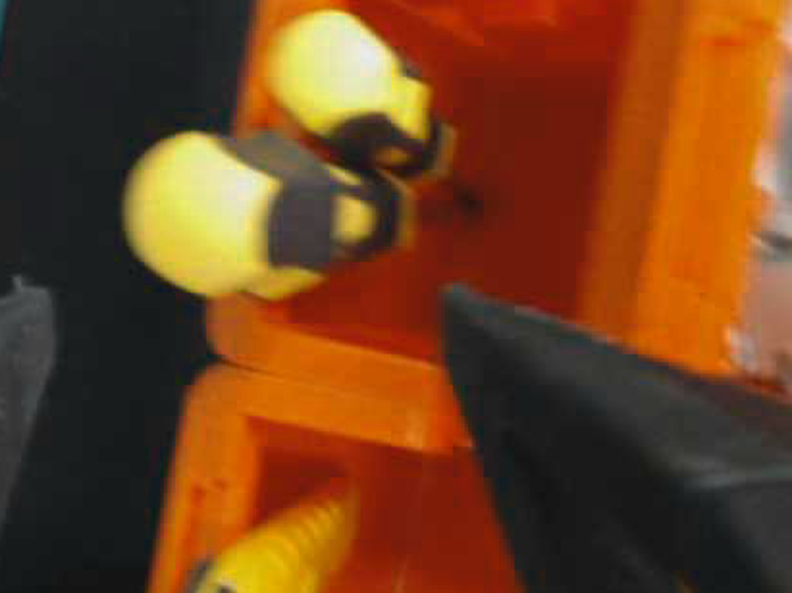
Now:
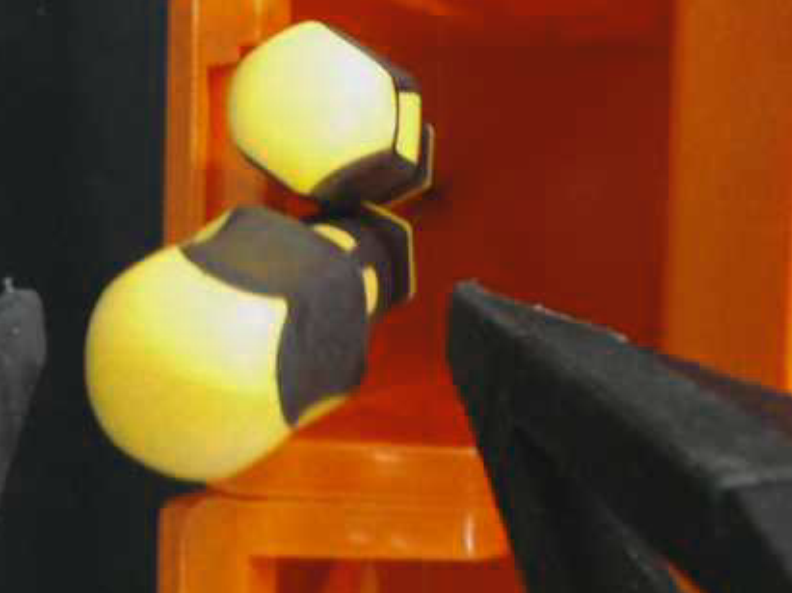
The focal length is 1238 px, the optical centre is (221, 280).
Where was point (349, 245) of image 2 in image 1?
[353, 183]
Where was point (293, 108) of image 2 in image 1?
[318, 64]
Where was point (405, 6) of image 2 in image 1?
[448, 41]
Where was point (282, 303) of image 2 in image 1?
[277, 175]
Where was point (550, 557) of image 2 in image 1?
on the gripper
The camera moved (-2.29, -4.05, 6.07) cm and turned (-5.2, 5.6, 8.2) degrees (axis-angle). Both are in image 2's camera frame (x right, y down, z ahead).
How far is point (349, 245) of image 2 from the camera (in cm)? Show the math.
Match in image 1: (353, 183)
Lens distortion: small
With the camera's turn undone = (353, 183) rotated by (5.2, -5.6, -8.2) degrees = (209, 61)
Disparity in y = 61 - 245 = -184 px
Pixels from centre = 61 - 280 = -219 px
Depth = (focal length · move down - pixels from centre · move ahead) / disparity = (1238 · (-4.05) - (-219) · 6.07) / (-184) = (-5013.9 - (-1329.33)) / (-184) = -3684.57 / (-184) = 20.0 cm
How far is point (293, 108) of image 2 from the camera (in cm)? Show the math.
Match in image 1: (318, 64)
Lens distortion: small
With the camera's turn undone = (318, 64) rotated by (5.2, -5.6, -8.2) degrees = (157, -56)
Disparity in y = -56 - 108 = -164 px
Pixels from centre = -56 - 280 = -336 px
Depth = (focal length · move down - pixels from centre · move ahead) / disparity = (1238 · (-4.05) - (-336) · 6.07) / (-164) = (-5013.9 - (-2039.52)) / (-164) = -2974.38 / (-164) = 18.1 cm
